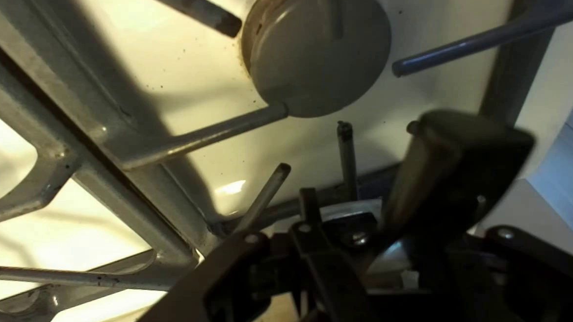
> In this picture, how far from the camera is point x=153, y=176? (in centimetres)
18.9cm.
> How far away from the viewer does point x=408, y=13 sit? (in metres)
0.189m.
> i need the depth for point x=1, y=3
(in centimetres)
11.1cm.
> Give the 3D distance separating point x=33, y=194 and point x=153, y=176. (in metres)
0.052m.
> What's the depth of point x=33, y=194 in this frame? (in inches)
6.0in.
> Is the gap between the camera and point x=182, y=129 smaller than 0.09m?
No.
